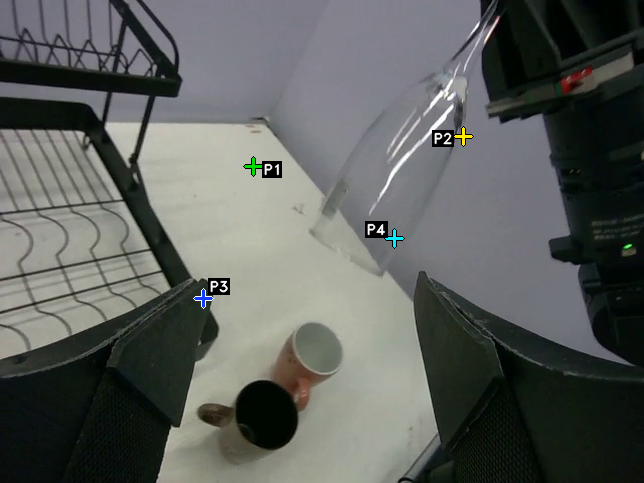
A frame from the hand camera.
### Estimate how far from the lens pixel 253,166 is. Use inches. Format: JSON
{"value_in": 30.7}

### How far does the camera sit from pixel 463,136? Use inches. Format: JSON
{"value_in": 26.9}

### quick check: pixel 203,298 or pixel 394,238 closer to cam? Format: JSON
{"value": "pixel 203,298"}

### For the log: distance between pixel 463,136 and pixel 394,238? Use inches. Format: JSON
{"value_in": 21.5}

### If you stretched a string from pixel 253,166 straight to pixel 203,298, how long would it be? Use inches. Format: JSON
{"value_in": 26.2}

